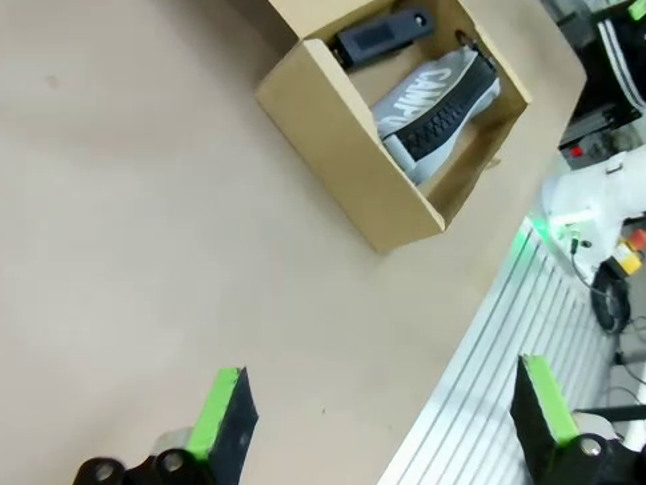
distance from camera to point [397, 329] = 16.8 inches
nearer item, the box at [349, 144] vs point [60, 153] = Point [60, 153]
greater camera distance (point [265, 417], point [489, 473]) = Point [489, 473]
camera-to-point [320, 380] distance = 14.7 inches
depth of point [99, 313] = 11.7 inches
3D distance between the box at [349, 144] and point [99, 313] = 8.7 inches
